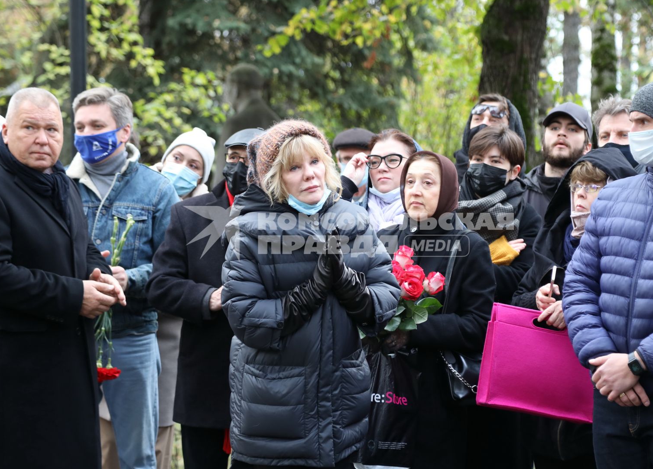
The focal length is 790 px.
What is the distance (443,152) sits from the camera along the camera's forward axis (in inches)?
642

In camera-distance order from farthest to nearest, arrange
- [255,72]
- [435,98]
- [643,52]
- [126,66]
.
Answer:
1. [643,52]
2. [435,98]
3. [126,66]
4. [255,72]

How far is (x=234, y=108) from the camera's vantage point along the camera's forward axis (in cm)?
986

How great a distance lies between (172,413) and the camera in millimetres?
5433

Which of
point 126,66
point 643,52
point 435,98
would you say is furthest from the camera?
point 643,52

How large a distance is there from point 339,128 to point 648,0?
6.62 meters

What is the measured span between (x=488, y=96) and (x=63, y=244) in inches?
131

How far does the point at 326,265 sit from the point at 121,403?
2.13 m

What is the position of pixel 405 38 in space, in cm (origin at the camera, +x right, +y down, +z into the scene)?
(156, -385, 1553)

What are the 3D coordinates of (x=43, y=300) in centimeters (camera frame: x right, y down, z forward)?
(-136, 32, 385)

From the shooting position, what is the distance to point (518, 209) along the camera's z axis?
16.2ft

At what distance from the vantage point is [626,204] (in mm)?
3507

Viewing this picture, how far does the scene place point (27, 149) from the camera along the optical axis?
399 cm

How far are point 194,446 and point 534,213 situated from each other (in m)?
2.51

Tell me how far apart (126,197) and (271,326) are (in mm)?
1984

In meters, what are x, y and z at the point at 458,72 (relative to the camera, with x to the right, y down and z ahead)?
(3.15, -3.87, 18.84)

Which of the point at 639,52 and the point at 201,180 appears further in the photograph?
the point at 639,52

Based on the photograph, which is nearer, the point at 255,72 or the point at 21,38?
the point at 255,72

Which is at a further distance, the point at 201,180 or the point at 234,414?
the point at 201,180

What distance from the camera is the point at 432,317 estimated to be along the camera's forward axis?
421 centimetres

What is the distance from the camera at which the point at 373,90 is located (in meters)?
16.1

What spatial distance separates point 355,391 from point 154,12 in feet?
42.5

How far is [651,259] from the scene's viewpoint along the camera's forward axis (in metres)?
3.34
